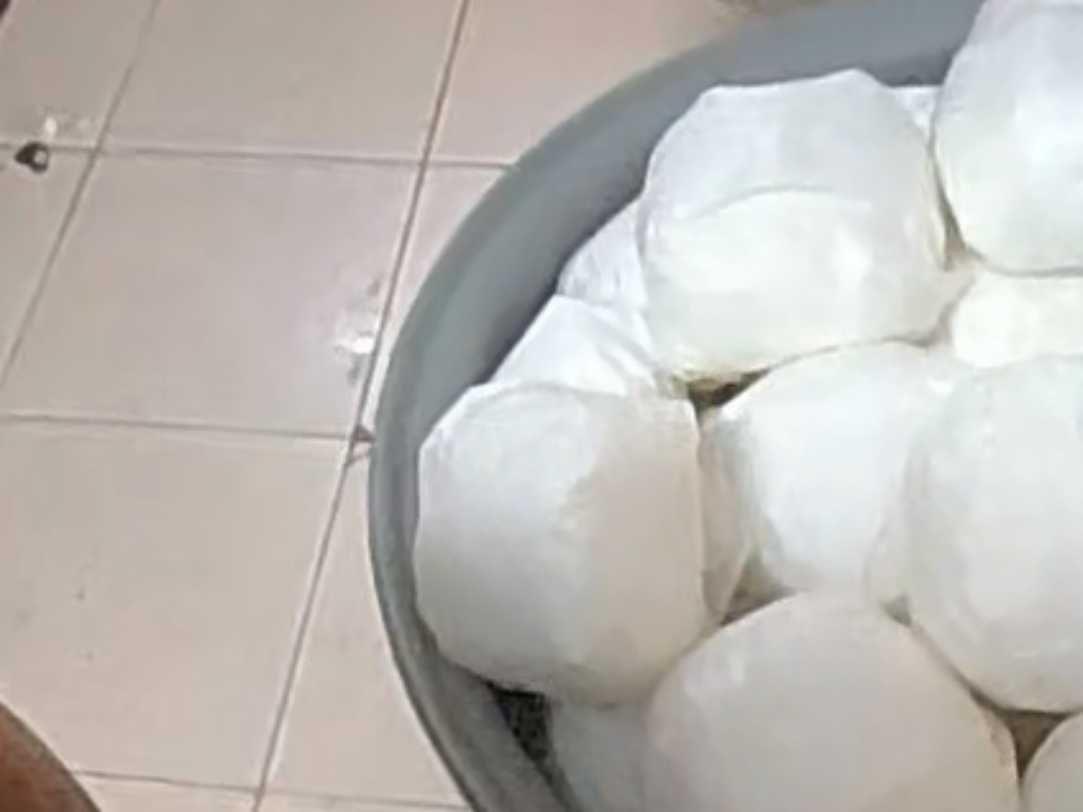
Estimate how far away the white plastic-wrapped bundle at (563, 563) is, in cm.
41.6
